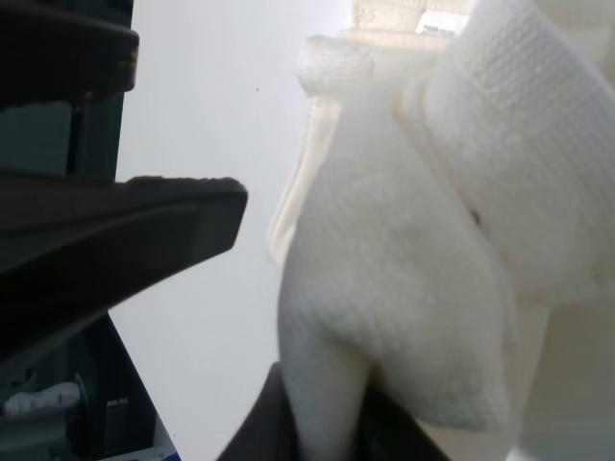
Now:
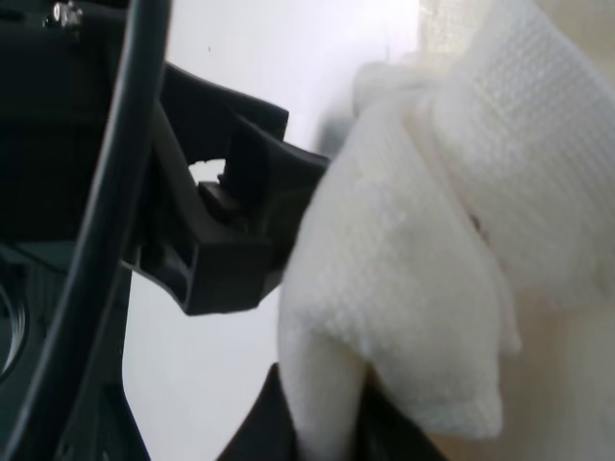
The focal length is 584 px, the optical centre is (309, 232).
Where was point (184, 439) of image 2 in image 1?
[177, 348]
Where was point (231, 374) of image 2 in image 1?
[229, 284]
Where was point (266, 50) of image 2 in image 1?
out of view
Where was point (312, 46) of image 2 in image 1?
out of view
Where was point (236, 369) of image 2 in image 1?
[236, 279]
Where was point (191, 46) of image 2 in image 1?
out of view
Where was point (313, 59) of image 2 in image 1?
out of view
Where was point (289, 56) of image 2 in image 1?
out of view
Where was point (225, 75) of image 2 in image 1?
out of view
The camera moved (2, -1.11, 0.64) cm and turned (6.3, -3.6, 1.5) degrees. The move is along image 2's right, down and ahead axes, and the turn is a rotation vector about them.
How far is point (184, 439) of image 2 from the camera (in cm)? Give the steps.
Match in image 1: (177, 348)
Lens distortion: small
With the camera's turn undone = (177, 348) rotated by (-6.3, 3.6, -1.5) degrees = (216, 418)
Shift in x = 216 - 184 = 32 px
Pixels from centre = 216 - 309 = -93 px
Depth = (focal length · move right - pixels from centre · move ahead) / shift = (584 · 2 - (-93) · 0.64) / 32 = (1168 - (-59.52)) / 32 = 1227.52 / 32 = 38.4 cm
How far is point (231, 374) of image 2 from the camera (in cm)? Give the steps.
Match in image 1: (229, 284)
Lens distortion: small
With the camera's turn undone = (229, 284) rotated by (-6.3, 3.6, -1.5) degrees = (267, 351)
Shift in x = 267 - 231 = 36 px
Pixels from centre = 267 - 309 = -42 px
Depth = (focal length · move right - pixels from centre · move ahead) / shift = (584 · 2 - (-42) · 0.64) / 36 = (1168 - (-26.88)) / 36 = 1194.88 / 36 = 33.2 cm
